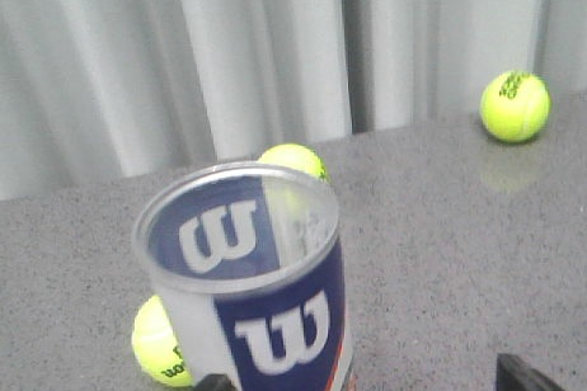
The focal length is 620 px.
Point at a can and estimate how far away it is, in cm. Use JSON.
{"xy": [236, 244], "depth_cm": 27.0}
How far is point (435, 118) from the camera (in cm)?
69.4
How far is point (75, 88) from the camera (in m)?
0.590
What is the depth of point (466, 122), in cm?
68.3
